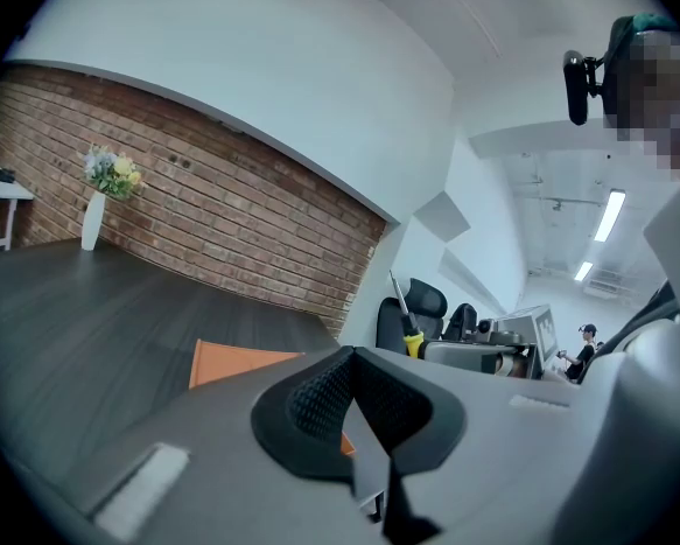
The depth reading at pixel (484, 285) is 175.8 centimetres.
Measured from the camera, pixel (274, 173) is 72.1 centimetres away.
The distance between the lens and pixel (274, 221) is 77.7 centimetres.
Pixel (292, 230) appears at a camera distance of 82.4 centimetres.
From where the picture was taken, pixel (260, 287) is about 81.7 centimetres away.
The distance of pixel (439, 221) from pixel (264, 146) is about 101.1 centimetres.
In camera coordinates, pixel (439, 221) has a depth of 93.4 centimetres.
